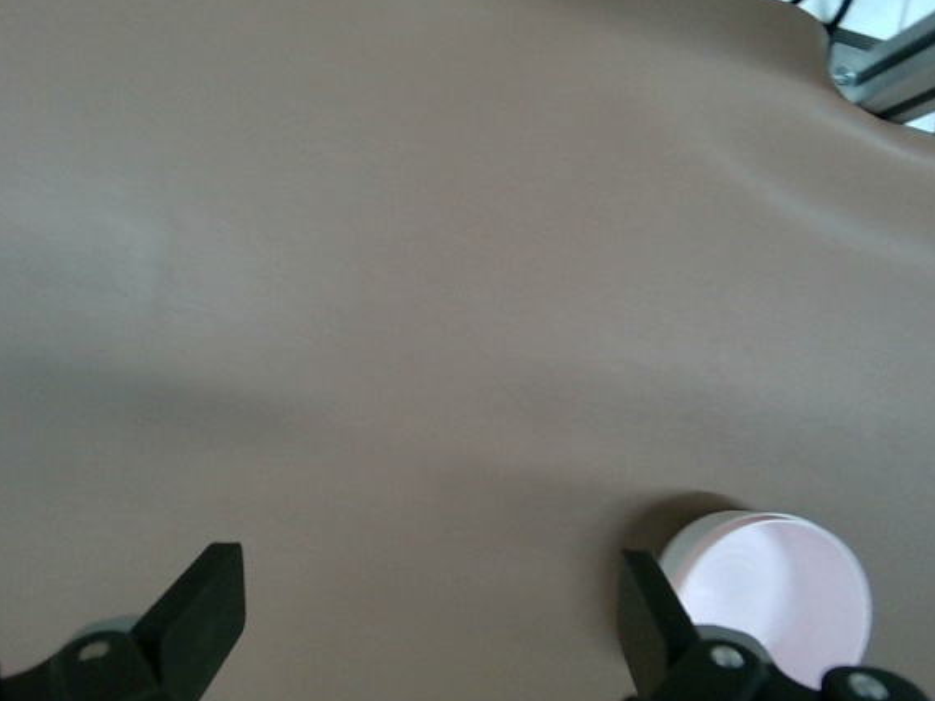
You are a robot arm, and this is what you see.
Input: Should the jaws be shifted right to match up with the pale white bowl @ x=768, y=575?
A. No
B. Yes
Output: B. Yes
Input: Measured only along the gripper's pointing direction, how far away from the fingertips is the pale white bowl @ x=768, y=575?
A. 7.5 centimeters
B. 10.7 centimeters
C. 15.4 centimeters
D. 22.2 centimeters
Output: D. 22.2 centimeters
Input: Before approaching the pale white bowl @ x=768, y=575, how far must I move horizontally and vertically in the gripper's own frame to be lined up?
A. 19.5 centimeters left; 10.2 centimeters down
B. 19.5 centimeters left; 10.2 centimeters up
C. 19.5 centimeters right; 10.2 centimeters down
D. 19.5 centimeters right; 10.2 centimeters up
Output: C. 19.5 centimeters right; 10.2 centimeters down
